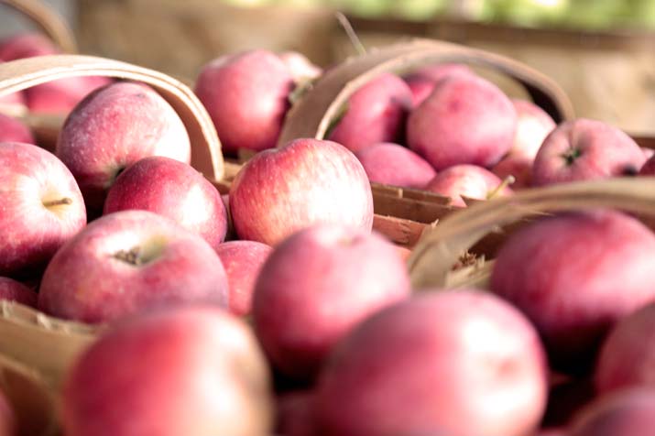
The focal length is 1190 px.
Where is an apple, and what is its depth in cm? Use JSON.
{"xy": [130, 269], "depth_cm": 49.6}
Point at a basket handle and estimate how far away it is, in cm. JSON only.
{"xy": [404, 59], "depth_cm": 73.6}
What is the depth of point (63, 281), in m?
0.502
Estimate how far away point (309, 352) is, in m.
0.441
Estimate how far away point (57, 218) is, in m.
0.561
